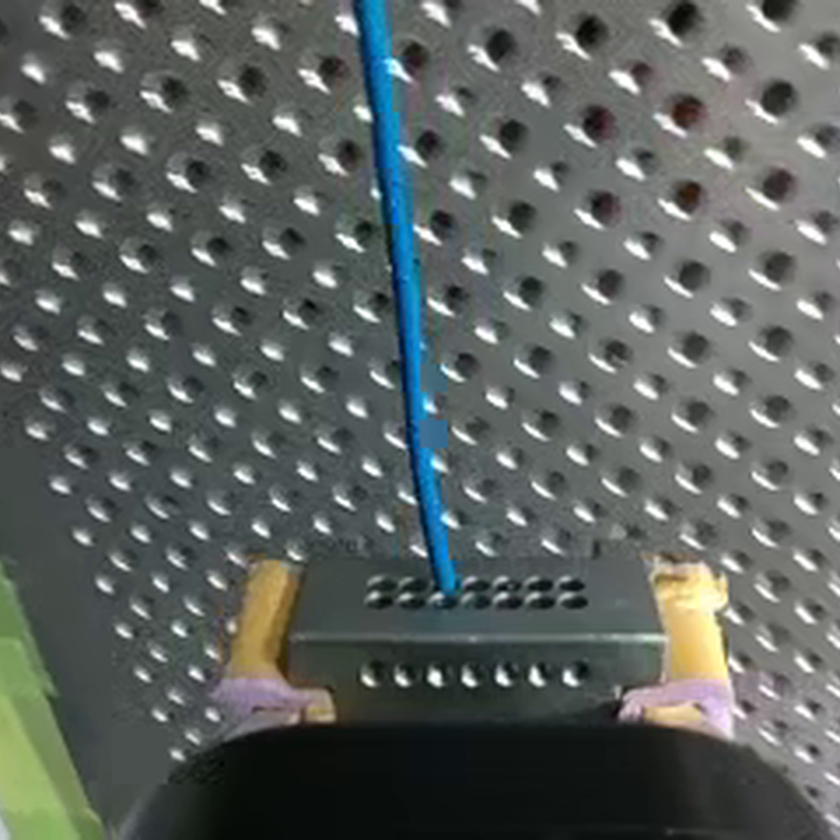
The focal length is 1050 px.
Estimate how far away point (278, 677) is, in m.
0.114
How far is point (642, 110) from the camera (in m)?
0.239
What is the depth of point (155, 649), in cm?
36.2
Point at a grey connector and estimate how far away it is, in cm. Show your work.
Position in the image: (474, 663)
Opposite edges: (281, 637), (666, 637)
Apparent size = 666 − 281 = 385 px
Real size ≈ 4.1 cm
Depth = focal length × real size / apparent size = 1050 × 4.1 / 385 = 11.2 cm
